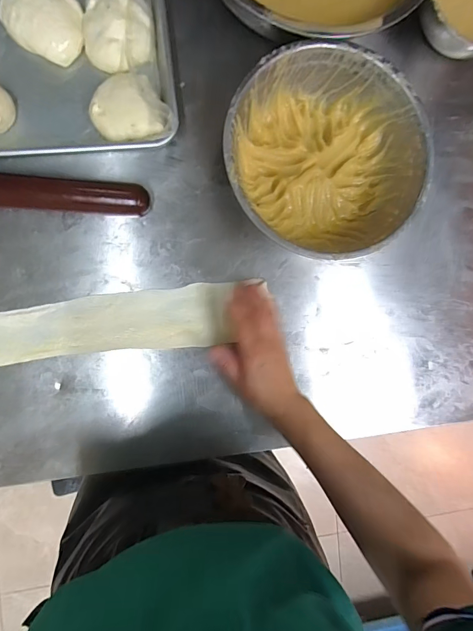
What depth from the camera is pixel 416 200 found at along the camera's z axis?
0.443 meters

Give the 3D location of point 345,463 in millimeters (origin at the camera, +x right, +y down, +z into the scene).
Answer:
(117, 158, 387)

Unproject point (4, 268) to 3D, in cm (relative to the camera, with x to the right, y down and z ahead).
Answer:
(-28.2, -5.7, 44.1)

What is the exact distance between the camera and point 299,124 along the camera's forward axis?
0.486 meters

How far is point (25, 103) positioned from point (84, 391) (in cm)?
36.2

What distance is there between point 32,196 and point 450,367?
61.0 cm

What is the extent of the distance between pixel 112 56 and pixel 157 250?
0.779 feet

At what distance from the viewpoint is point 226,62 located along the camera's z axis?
0.492 metres

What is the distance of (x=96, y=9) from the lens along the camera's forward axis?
16.81 inches

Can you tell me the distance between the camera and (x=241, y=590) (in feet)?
0.777

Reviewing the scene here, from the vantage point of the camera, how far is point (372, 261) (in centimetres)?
51.2

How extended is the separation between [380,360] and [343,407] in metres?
0.086

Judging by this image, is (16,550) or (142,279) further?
(16,550)

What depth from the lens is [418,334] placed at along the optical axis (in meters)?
0.521

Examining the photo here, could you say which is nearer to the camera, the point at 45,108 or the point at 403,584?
the point at 403,584

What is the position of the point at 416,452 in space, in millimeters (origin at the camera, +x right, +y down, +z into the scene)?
(735, 559, 1478)

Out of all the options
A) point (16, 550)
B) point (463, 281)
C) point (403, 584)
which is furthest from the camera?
point (16, 550)

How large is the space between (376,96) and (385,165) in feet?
0.278

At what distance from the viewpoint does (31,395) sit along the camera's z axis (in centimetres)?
44.2

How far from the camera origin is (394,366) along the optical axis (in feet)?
1.693

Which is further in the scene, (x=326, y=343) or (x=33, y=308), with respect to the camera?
(x=326, y=343)

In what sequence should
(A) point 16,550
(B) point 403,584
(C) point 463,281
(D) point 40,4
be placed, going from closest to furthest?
(B) point 403,584
(D) point 40,4
(C) point 463,281
(A) point 16,550

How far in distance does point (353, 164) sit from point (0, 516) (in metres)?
1.502
